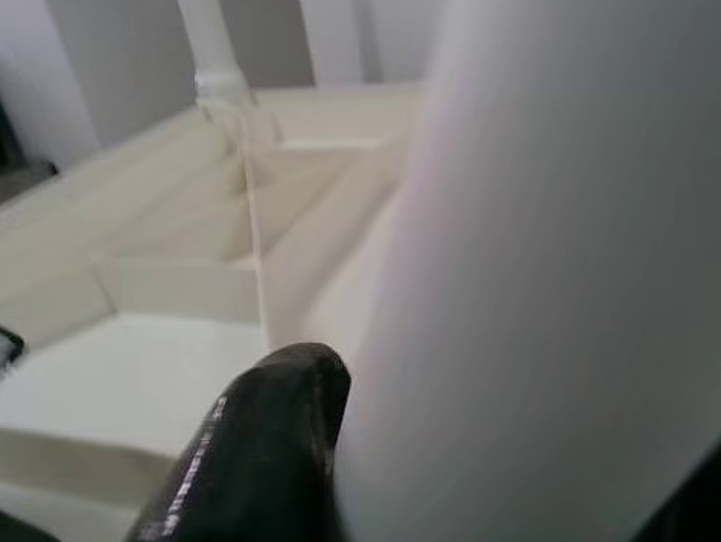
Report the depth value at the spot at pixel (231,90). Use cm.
Its depth is about 52.0 cm.

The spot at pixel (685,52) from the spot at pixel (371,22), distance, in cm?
Estimated: 60.8 cm.

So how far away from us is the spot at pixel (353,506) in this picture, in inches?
Depth: 2.4 in.

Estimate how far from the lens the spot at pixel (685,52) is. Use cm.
Somewhere near 4.9 cm.

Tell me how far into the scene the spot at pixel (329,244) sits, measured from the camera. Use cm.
Maybe 32.4 cm.

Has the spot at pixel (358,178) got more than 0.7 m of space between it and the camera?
nope

